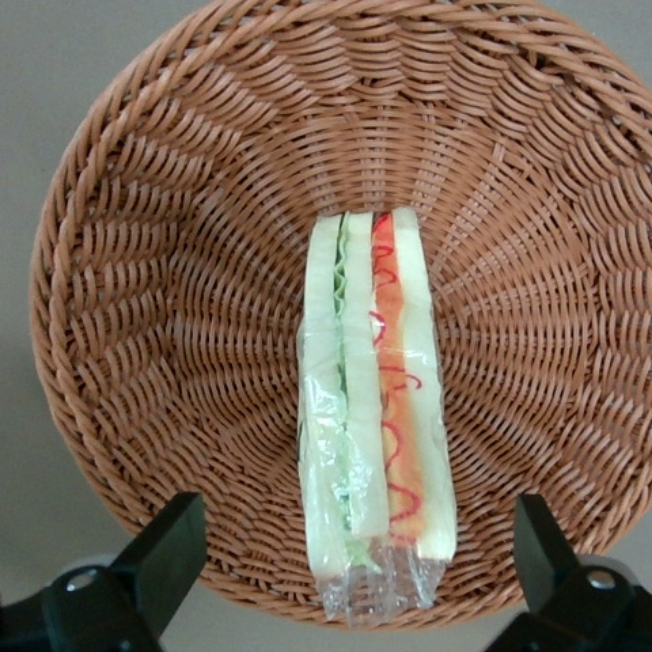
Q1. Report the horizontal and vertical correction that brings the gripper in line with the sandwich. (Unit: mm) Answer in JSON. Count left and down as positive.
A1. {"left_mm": -1, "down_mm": -20}

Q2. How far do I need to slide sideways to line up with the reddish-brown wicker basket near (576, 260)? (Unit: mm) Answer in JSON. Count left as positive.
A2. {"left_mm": -98}

